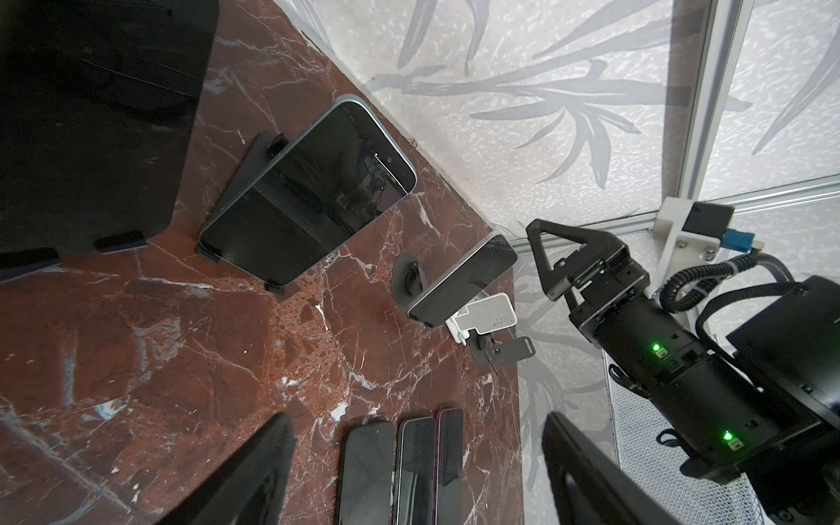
the dark phone stand @ (269,143) vs the black phone @ (491,256) nearer: dark phone stand
the dark glossy phone @ (339,176) width estimate (mm): 72
